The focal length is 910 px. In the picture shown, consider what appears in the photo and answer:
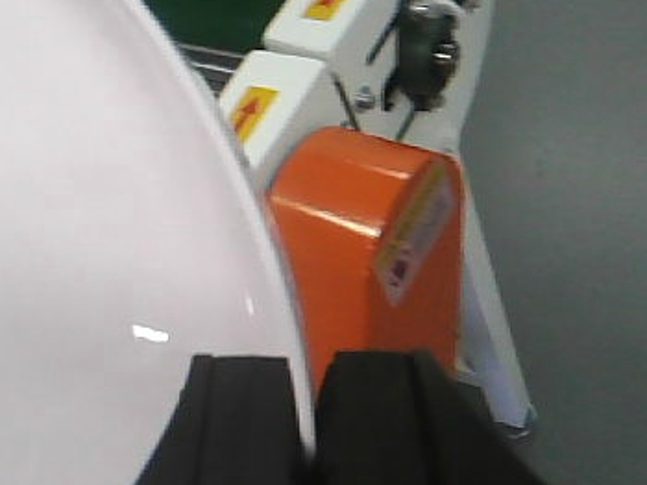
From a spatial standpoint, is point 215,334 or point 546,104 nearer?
point 215,334

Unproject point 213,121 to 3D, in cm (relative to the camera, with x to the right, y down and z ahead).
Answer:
(-1.6, -1.8, 13.4)

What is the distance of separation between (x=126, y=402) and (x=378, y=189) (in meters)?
0.40

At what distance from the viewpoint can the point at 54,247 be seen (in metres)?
0.15

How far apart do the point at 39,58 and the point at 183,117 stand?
0.090ft

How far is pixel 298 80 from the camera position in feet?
2.03

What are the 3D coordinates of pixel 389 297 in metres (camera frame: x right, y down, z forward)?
(0.037, 0.031, 0.523)

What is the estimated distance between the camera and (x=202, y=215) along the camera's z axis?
5.42 inches

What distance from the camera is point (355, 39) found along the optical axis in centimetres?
65.2

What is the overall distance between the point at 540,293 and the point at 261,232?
129.9 centimetres

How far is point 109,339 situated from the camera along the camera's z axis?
5.86 inches

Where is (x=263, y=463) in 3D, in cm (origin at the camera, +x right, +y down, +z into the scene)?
(-0.6, 2.2, 9.5)

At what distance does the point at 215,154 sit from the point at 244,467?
0.06 metres

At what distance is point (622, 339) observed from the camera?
1308mm

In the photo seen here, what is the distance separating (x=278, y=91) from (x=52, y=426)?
1.586ft

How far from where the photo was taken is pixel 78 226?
0.487 feet

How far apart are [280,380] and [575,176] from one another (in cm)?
144.4

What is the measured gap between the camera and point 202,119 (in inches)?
5.26

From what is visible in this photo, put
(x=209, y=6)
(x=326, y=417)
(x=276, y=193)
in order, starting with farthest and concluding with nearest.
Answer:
(x=209, y=6) → (x=276, y=193) → (x=326, y=417)

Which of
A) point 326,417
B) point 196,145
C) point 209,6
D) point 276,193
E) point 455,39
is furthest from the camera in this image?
point 209,6

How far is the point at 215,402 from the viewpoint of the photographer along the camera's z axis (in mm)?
105

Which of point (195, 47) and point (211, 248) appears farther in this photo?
point (195, 47)
